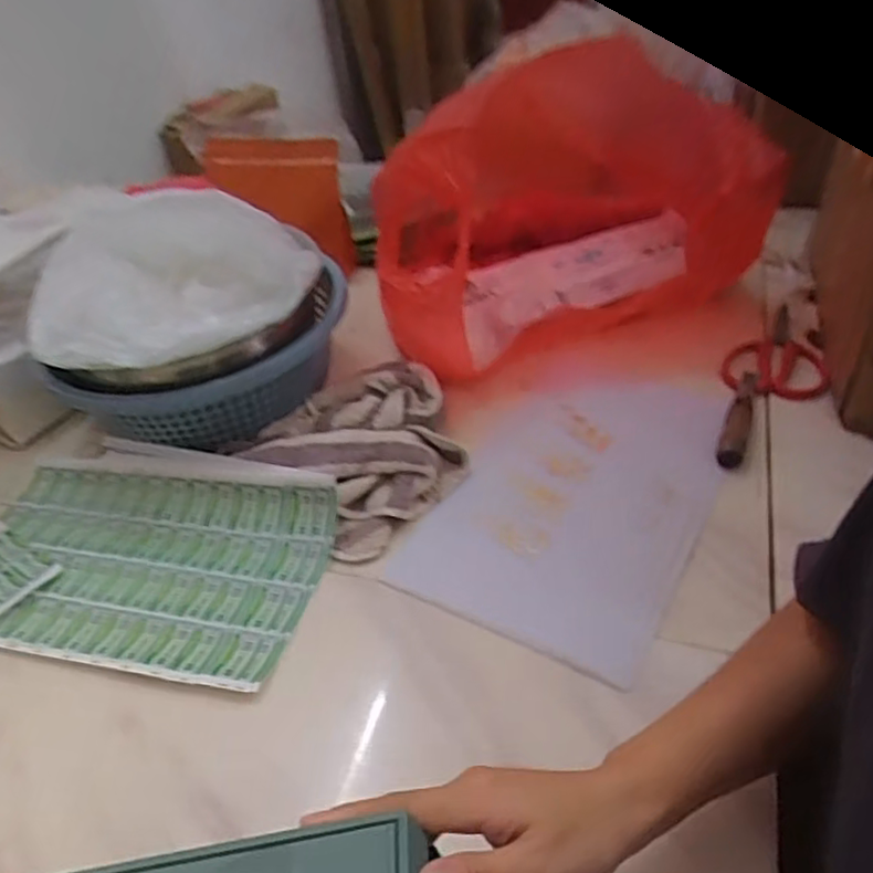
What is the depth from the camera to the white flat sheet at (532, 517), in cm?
65.2
